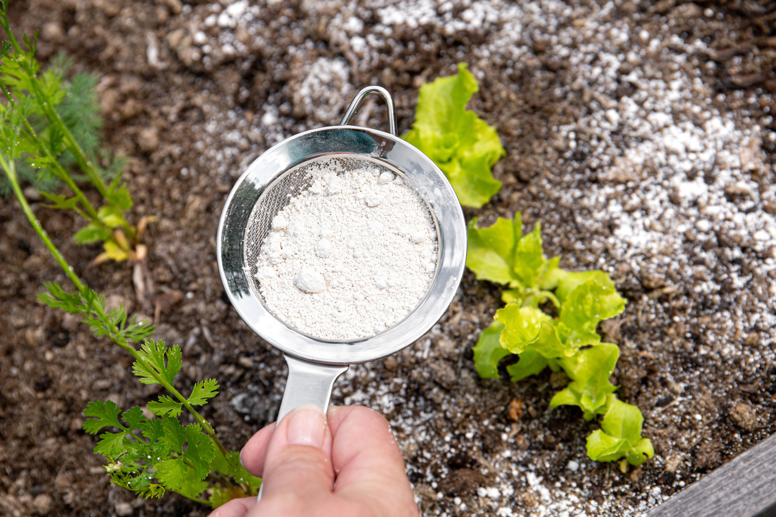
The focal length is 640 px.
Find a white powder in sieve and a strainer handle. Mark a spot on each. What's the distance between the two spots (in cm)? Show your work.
White powder in sieve: at (348, 253), depth ≈ 21.1 cm
Strainer handle: at (306, 388), depth ≈ 19.7 cm
Gap in the image plane ≈ 4.4 cm
Depth gap = 21.1 - 19.7 = 1.4 cm
Straight-line distance = √(gap in the image plane² + depth gap²) = √(4.4² + 1.4²) = 4.6 cm
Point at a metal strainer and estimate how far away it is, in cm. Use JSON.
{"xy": [289, 183], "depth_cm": 22.0}
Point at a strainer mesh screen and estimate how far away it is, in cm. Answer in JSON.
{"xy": [283, 198], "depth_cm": 22.1}
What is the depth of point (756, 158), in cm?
25.6
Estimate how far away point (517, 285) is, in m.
0.24
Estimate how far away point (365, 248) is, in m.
0.21
